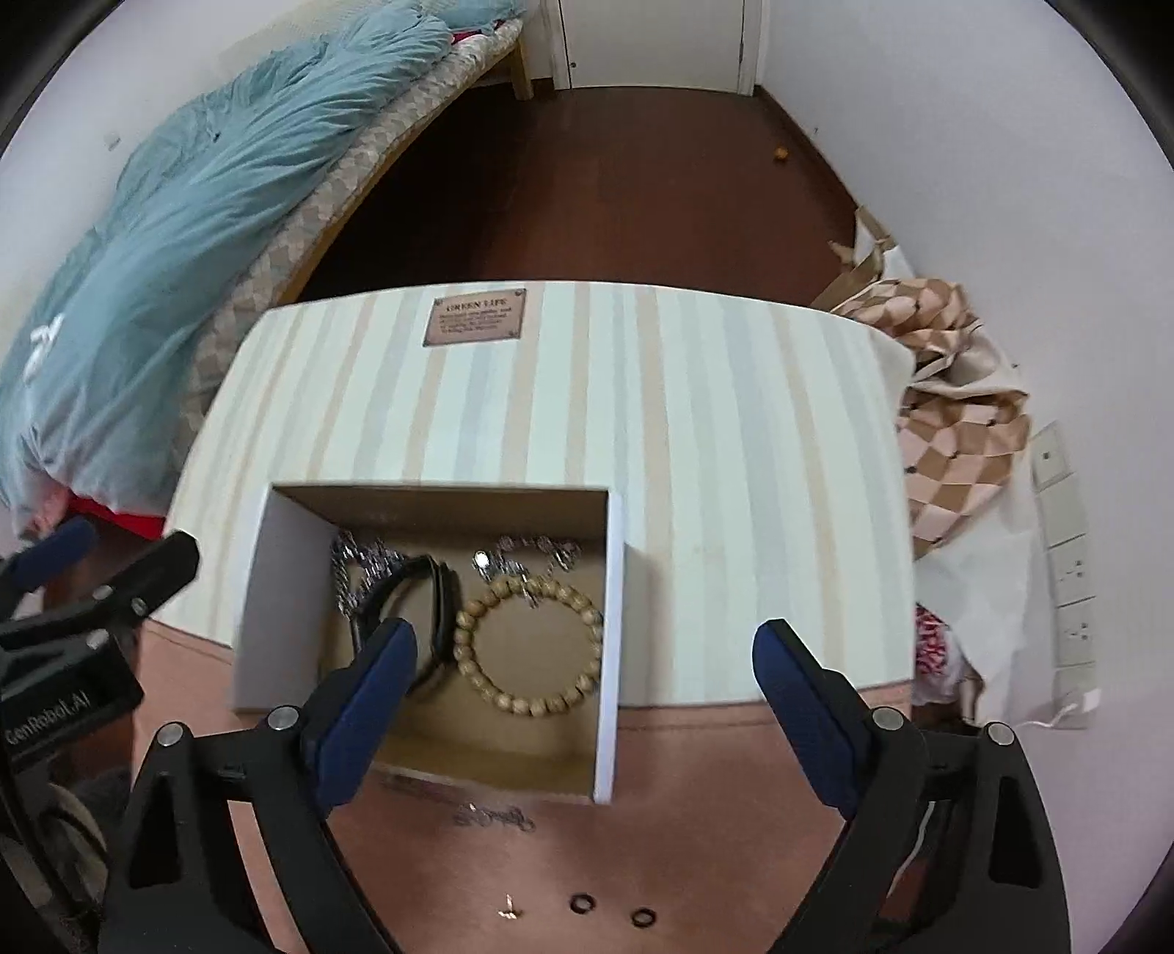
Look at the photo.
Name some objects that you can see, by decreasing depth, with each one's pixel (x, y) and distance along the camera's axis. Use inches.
1. checkered fabric bag: [963, 423], 18.5 in
2. silver chain bracelet: [376, 562], 9.6 in
3. white cardboard box: [290, 629], 7.9 in

